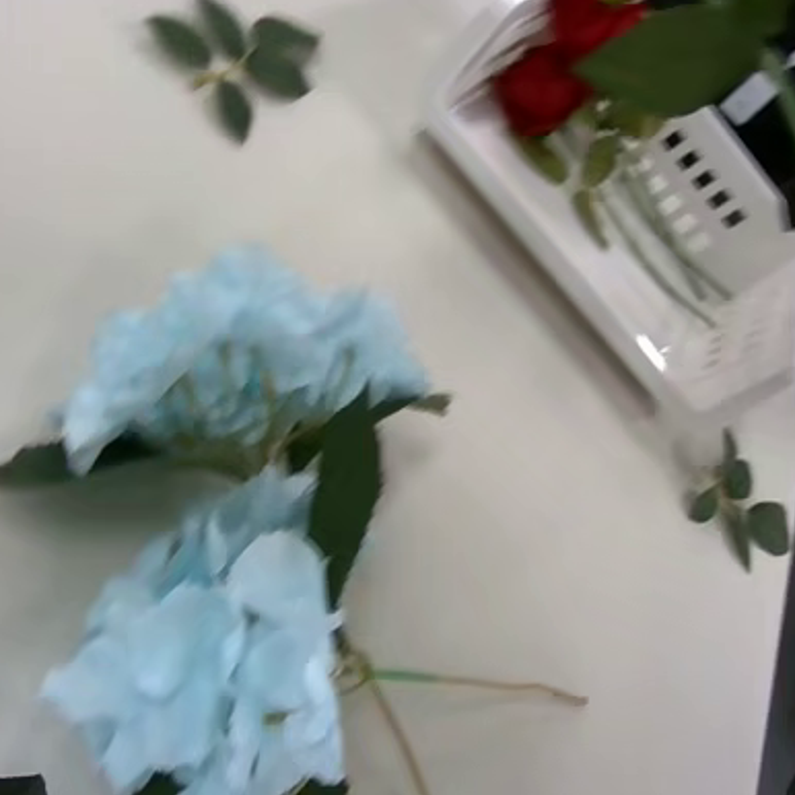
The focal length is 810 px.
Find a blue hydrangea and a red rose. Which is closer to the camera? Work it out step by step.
Blue hydrangea: at (244, 347), depth ≈ 34.5 cm
Red rose: at (536, 95), depth ≈ 67.7 cm
Depths: 34.5 < 67.7
Closer: blue hydrangea
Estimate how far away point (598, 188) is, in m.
0.763
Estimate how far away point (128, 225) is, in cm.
42.8
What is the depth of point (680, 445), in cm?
69.0
